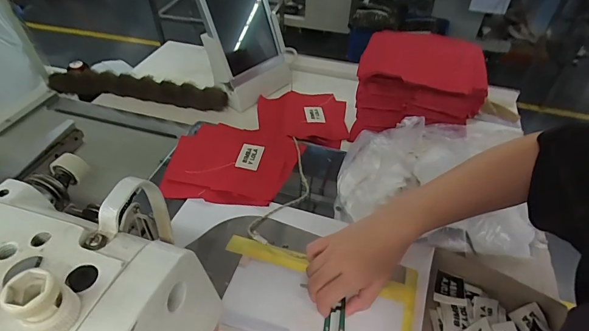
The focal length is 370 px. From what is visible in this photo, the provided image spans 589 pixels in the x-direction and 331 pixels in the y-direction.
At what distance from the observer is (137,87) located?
70.8cm

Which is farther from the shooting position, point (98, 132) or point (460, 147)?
point (98, 132)

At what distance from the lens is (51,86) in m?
0.764

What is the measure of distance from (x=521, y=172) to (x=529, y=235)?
6.07 inches

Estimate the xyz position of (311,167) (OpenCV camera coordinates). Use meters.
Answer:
(0.028, 0.002, 0.592)

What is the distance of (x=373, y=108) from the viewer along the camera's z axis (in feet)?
1.968

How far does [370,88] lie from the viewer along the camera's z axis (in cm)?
58.0

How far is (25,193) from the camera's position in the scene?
19.4 cm

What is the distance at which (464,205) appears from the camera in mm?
424

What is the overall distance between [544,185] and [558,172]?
0.020 metres

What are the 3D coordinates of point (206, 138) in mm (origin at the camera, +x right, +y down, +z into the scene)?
(-148, -46, 616)

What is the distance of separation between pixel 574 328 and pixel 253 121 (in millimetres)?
509

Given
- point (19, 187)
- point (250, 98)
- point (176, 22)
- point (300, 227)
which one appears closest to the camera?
point (19, 187)

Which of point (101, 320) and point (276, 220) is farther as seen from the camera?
point (276, 220)

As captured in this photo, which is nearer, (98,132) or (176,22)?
(98,132)

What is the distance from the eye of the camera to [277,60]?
2.466 ft

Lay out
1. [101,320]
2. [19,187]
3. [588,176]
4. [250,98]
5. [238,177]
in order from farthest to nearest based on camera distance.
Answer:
1. [250,98]
2. [238,177]
3. [588,176]
4. [19,187]
5. [101,320]

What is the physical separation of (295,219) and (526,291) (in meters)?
0.284

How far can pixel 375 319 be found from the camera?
0.404 metres

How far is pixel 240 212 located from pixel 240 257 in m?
0.071

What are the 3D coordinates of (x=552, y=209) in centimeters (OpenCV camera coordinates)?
(28.1, 4.8, 39.9)

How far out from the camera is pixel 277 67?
0.753 m

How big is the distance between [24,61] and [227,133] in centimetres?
54.7
